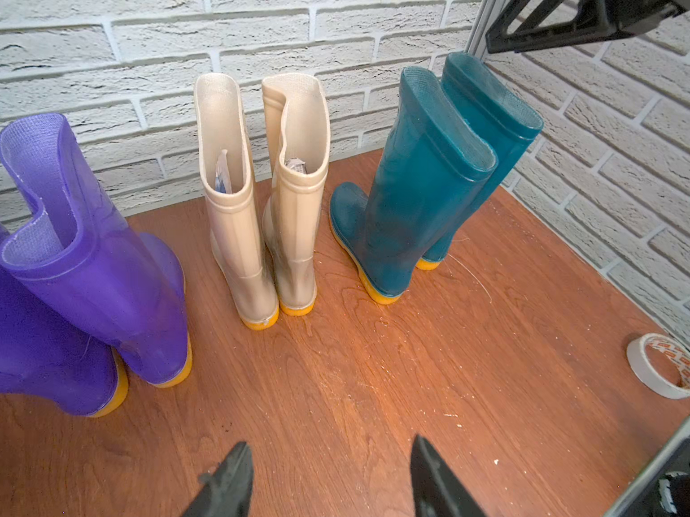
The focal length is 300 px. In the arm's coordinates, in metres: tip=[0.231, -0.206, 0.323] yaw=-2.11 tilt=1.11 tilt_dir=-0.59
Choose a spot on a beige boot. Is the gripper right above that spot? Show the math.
Beige boot: pixel (234, 236)
Going straight down, the gripper lands at: (306, 496)
Gap right in the image ≈ -0.079 m
Gap up in the image ≈ 0.166 m
Image right, in the arm's axes = (cos(yaw), sin(yaw)) = (cos(-2.11), sin(-2.11)) = (-0.513, -0.858)
Image up, in the arm's axes = (-sin(yaw), cos(yaw)) = (0.858, -0.513)
Move = gap right × image right + gap up × image up = -0.079 × (-0.513, -0.858) + 0.166 × (0.858, -0.513) = (0.183, -0.017) m
Goal = tip + move = (0.231, -0.206) + (0.183, -0.017) = (0.414, -0.223) m
Length of the move = √(0.183² + (-0.017)²) = 0.184 m
Lined up (within 0.02 m)? 0.184 ≥ 0.02, so no
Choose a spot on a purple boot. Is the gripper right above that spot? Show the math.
Purple boot: pixel (102, 273)
Going straight down, the gripper lands at: (306, 496)
Gap right in the image ≈ -0.151 m
Gap up in the image ≈ 0.109 m
Image right, in the arm's axes = (cos(yaw), sin(yaw)) = (cos(-2.11), sin(-2.11)) = (-0.513, -0.858)
Image up, in the arm's axes = (-sin(yaw), cos(yaw)) = (0.858, -0.513)
Move = gap right × image right + gap up × image up = -0.151 × (-0.513, -0.858) + 0.109 × (0.858, -0.513) = (0.171, 0.074) m
Goal = tip + move = (0.231, -0.206) + (0.171, 0.074) = (0.402, -0.132) m
Length of the move = √(0.171² + 0.074²) = 0.186 m
Lined up (within 0.02 m)? 0.186 ≥ 0.02, so no
